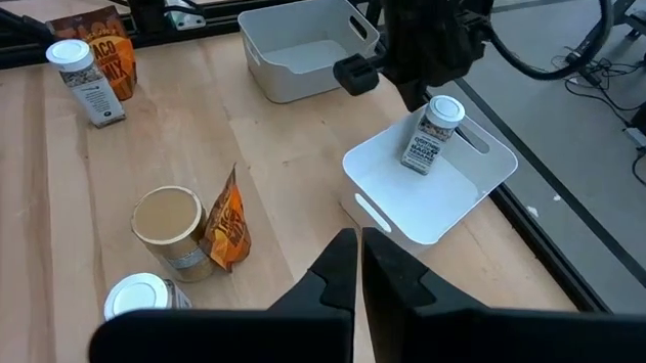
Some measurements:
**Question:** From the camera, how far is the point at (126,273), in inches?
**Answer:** 14.2 inches from the camera.

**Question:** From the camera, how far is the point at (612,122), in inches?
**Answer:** 74.8 inches from the camera.

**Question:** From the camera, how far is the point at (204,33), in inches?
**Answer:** 23.3 inches from the camera.

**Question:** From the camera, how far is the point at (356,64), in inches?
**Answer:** 14.1 inches from the camera.

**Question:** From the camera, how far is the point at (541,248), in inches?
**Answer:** 16.4 inches from the camera.

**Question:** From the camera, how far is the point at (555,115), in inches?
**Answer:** 74.4 inches from the camera.

